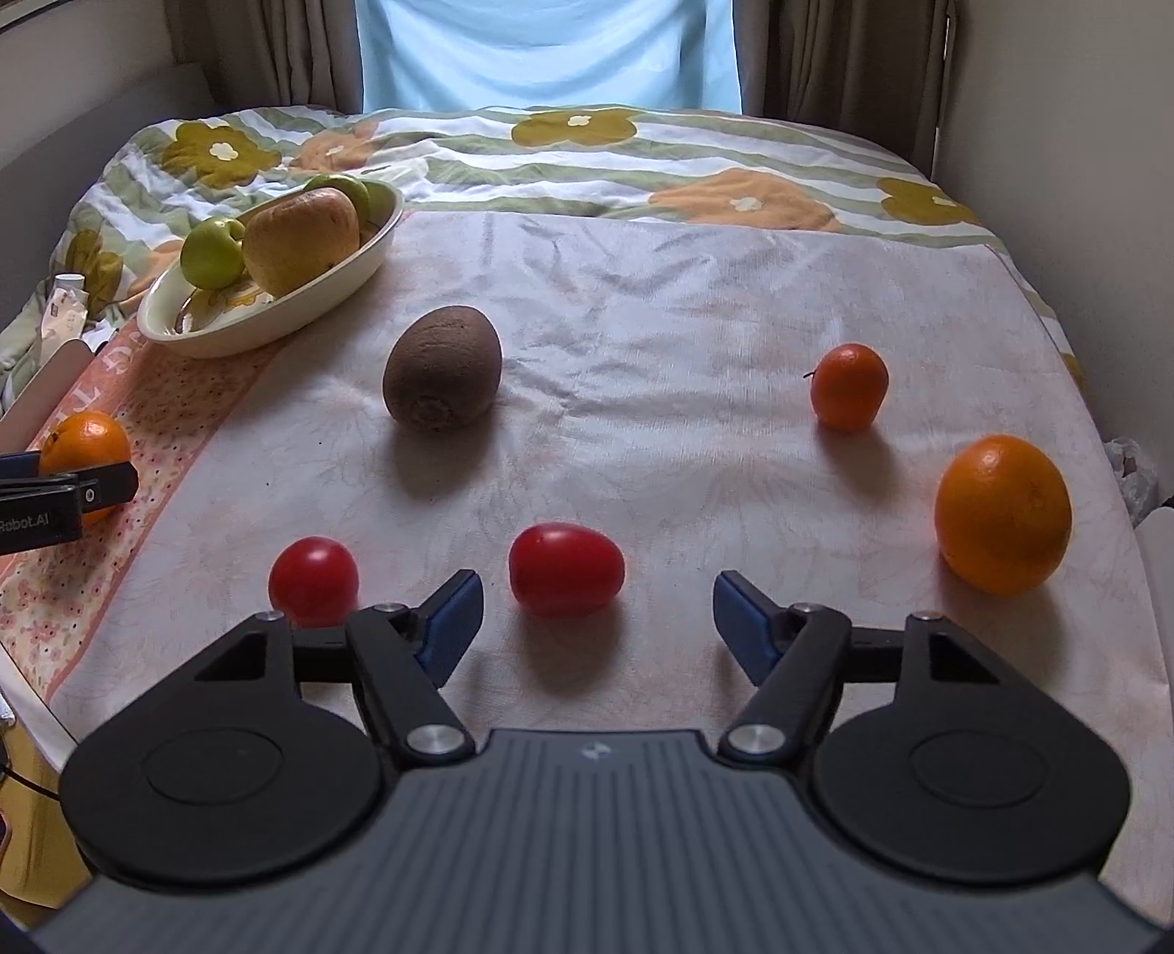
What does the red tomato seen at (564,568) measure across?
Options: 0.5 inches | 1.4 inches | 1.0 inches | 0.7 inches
1.4 inches

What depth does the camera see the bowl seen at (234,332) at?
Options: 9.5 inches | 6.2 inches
9.5 inches

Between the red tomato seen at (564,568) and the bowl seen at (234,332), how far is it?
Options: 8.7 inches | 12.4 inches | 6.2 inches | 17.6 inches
8.7 inches

